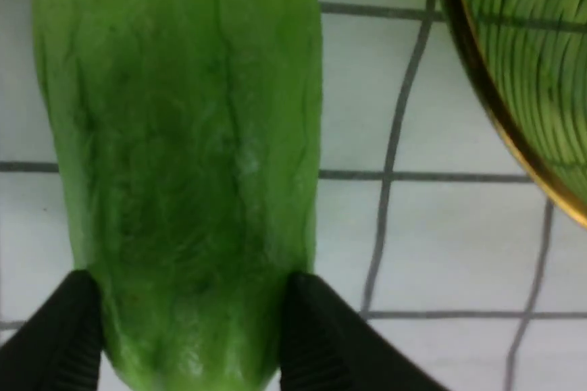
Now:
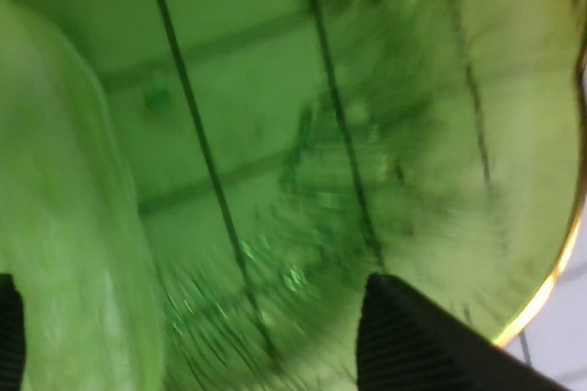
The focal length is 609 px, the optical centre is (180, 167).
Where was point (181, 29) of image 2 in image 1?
out of view
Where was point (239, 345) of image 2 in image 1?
out of view
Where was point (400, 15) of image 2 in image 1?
out of view
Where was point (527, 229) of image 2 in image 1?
out of view
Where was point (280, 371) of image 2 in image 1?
out of view
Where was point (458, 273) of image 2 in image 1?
out of view
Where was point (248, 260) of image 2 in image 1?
out of view
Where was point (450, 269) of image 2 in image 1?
out of view
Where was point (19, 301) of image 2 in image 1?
on the gripper
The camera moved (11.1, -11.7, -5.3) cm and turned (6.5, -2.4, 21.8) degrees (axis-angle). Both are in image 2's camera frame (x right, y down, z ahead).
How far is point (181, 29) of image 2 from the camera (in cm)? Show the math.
In image 1: out of view, so can't triangulate
Depth by eye: about 19.1 cm
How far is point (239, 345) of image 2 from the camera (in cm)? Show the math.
In image 1: out of view, so can't triangulate
Depth by eye: about 21.3 cm
